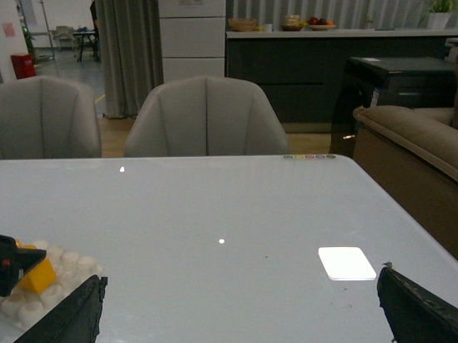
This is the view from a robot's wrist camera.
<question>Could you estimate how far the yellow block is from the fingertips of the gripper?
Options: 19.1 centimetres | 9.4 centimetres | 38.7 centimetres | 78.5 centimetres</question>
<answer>38.7 centimetres</answer>
